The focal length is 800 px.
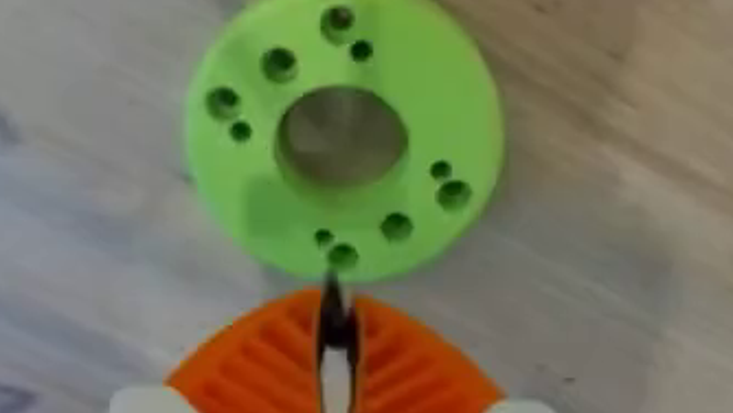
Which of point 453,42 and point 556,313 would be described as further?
point 556,313

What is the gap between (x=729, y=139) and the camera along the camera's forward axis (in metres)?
0.244

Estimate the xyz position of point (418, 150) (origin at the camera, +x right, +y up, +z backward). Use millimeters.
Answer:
(14, 15, -226)

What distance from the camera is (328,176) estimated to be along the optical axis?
0.799 feet

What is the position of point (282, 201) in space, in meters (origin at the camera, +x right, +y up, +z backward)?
(-0.025, 0.002, -0.234)

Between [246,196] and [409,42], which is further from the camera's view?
[246,196]

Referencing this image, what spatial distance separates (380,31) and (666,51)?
82mm

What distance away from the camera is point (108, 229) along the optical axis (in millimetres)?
262

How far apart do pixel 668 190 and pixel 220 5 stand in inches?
5.67

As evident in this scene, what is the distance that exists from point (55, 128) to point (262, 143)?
70 mm

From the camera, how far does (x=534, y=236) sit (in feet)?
0.853

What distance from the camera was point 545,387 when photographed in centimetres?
28.8

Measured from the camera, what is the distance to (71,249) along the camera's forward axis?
0.265 meters

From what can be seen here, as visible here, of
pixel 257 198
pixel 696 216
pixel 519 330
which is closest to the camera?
pixel 257 198

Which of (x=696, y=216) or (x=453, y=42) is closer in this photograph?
(x=453, y=42)

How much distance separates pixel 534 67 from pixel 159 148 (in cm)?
11.5

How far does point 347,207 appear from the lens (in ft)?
0.778

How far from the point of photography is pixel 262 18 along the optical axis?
211 millimetres

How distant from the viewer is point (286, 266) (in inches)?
9.60

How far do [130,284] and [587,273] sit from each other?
0.502 ft

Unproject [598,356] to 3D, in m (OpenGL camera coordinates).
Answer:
(0.080, -0.052, -0.281)

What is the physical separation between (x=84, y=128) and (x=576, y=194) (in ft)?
0.502

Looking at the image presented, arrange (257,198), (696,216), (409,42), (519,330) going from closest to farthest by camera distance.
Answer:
(409,42)
(257,198)
(696,216)
(519,330)
